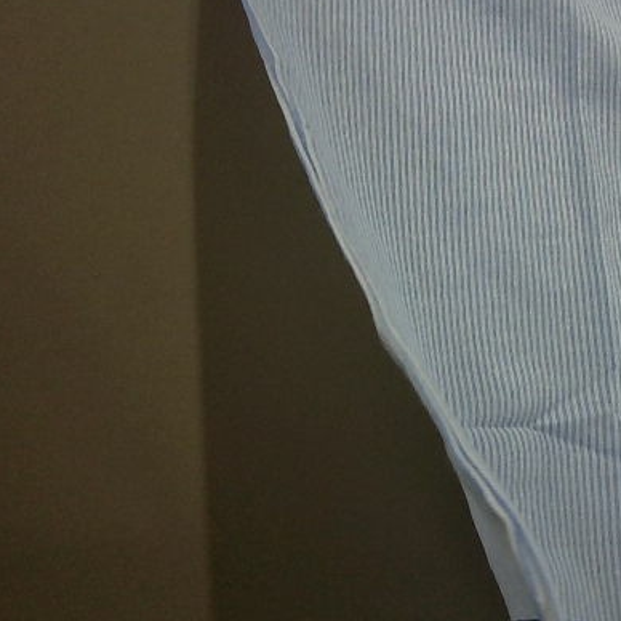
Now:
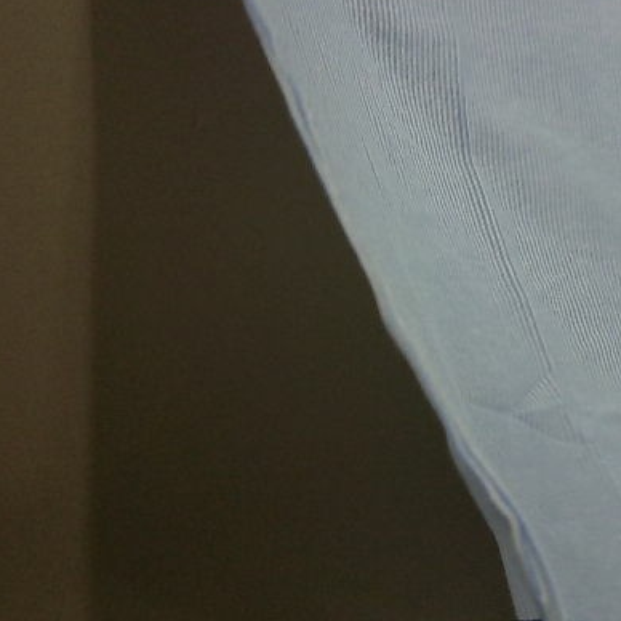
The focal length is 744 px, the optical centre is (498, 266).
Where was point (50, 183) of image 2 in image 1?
[137, 211]
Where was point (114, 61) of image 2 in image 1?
[226, 56]
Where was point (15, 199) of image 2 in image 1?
[91, 232]
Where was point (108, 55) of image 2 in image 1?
[218, 48]
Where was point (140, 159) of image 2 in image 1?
[254, 180]
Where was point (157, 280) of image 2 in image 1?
[271, 344]
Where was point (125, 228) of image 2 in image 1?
[232, 272]
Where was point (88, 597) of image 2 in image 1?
out of view
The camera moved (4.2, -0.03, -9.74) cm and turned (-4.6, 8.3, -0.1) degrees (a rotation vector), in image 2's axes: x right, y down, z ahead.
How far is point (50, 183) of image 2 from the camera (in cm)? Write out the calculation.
In image 1: (137, 211)
Lens distortion: small
Corrected for the turn = (137, 211) rotated by (4.6, -8.3, 0.1) degrees = (-12, 142)
Parallax in x = -12 − 50 = -62 px
Pixels from centre = -12 − 498 = -510 px
Depth = (focal length × move right − pixels from centre × move ahead) / parallax = (744 × 4.2 − (-510) × (-9.74)) / (-62) = (3124.8 − 4967.4) / (-62) = -1842.6 / (-62) = 29.7 cm
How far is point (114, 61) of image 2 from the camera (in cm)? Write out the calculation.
In image 1: (226, 56)
Lens distortion: small
Corrected for the turn = (226, 56) rotated by (4.6, -8.3, 0.1) degrees = (87, -28)
Parallax in y = -28 − 61 = -89 px
Pixels from centre = -28 − 266 = -294 px
Depth = (focal length × move down − pixels from centre × move ahead) / parallax = (744 × (-0.03) − (-294) × (-9.74)) / (-89) = (-22.32 − 2863.56) / (-89) = -2885.88 / (-89) = 32.4 cm
